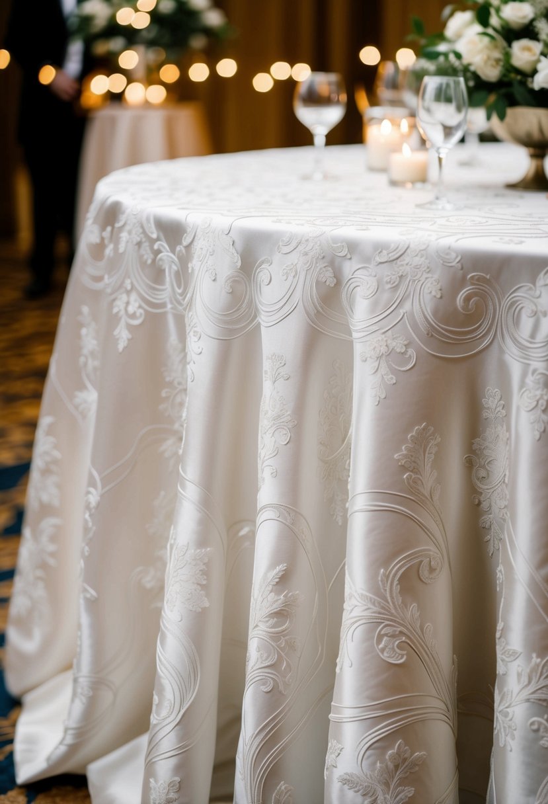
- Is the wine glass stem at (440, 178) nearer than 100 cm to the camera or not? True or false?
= false
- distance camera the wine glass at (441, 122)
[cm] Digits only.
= 197.2
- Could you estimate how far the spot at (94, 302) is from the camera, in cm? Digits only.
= 214.5
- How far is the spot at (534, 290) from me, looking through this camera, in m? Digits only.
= 1.648
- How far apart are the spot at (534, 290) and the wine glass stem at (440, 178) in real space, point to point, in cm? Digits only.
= 45.1
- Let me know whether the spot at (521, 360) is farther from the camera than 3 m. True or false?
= false
